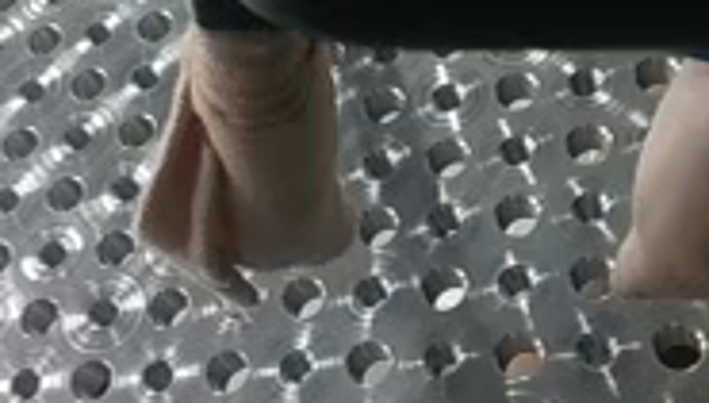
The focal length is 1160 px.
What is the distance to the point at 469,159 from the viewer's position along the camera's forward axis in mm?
229

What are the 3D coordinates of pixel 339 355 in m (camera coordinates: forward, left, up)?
(0.219, 0.003, -0.029)

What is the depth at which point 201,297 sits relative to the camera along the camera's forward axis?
0.23m

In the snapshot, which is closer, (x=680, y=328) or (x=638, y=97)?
(x=680, y=328)

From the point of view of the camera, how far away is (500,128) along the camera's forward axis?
231mm

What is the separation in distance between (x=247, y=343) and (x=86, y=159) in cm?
6.2

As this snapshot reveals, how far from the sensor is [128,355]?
23.4cm

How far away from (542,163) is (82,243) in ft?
0.32

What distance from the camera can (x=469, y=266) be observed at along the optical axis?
0.718ft

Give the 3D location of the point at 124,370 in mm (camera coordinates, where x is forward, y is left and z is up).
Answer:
(233, 45, -33)

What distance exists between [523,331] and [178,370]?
0.07 meters

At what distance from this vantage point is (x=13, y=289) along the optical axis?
0.818ft

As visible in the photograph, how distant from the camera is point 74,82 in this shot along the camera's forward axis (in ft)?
0.89

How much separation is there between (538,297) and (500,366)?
15mm

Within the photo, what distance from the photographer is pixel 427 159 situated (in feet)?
0.76

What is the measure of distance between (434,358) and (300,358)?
0.03 metres

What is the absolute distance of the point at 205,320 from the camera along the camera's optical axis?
0.23 metres

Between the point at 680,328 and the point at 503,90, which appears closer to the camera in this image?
the point at 680,328

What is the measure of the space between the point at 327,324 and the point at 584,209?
2.10 inches

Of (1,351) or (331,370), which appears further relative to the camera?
(1,351)

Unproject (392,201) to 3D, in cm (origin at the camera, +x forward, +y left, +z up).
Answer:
(23.0, -0.8, 0.0)
